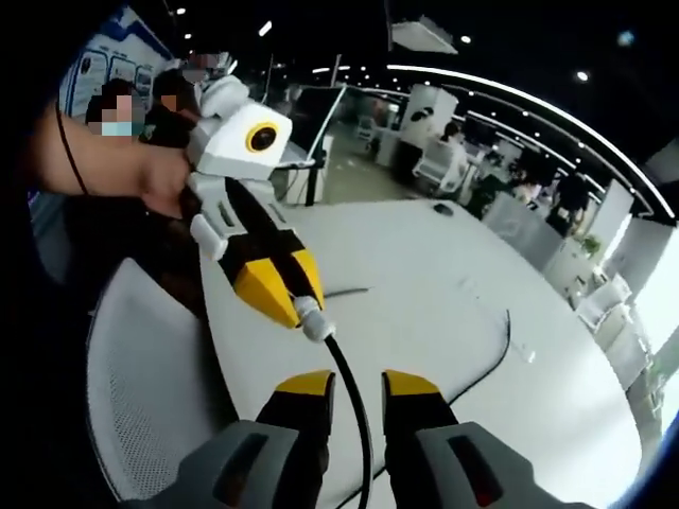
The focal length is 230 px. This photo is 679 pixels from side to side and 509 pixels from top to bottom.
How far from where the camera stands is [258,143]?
0.511 ft

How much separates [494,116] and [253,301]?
5.879m

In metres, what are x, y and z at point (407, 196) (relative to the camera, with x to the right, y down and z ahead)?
(0.839, -0.971, 3.064)

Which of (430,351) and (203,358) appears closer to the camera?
(203,358)

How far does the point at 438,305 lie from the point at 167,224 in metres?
0.957

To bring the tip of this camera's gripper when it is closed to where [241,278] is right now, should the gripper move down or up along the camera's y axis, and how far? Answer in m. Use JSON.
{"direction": "up", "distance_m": 0.053}

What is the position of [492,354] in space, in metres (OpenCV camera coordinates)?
(0.323, 0.204, 0.402)

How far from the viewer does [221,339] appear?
0.307 meters

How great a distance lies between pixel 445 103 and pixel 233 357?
538.0cm

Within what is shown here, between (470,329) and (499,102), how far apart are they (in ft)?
18.218

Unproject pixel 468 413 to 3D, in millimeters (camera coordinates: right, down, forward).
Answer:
(210, 264, 293)

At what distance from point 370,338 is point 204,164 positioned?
358 millimetres

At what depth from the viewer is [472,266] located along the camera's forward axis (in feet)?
2.151

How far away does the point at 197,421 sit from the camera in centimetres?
19.3

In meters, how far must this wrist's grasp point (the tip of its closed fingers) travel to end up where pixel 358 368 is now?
0.234

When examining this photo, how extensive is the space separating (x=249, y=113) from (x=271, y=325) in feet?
1.043

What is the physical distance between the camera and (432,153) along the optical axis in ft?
8.094

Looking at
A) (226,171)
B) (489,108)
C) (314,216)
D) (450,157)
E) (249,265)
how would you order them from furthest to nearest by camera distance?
1. (489,108)
2. (450,157)
3. (314,216)
4. (226,171)
5. (249,265)

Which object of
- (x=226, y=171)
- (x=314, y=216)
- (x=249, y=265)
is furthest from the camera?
(x=314, y=216)

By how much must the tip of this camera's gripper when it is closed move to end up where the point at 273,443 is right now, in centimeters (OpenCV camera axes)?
(-2.7, -0.9, -7.8)

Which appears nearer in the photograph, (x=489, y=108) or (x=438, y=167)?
(x=438, y=167)

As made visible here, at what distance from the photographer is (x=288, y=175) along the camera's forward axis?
2.020 metres

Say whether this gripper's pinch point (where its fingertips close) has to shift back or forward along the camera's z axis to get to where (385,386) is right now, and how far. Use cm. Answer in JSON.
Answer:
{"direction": "back", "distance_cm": 3.6}

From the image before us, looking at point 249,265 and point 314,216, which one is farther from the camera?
point 314,216

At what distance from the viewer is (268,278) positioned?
13.4 centimetres

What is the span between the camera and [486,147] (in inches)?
113.85

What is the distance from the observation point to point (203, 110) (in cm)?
12.1
